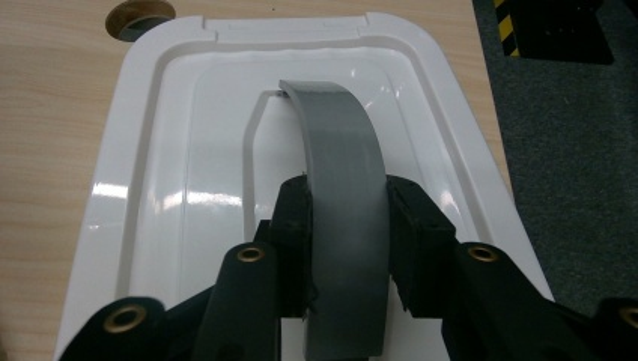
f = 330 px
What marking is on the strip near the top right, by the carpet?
It has diagonal black and yellow hazard stripes.
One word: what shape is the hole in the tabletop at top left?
Round
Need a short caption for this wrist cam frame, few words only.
Gripper holding a grey curved strip
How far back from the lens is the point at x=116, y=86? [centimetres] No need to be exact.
~20 centimetres.
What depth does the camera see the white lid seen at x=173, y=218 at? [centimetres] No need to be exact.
~17 centimetres.
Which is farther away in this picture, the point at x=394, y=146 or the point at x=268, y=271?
The point at x=394, y=146.
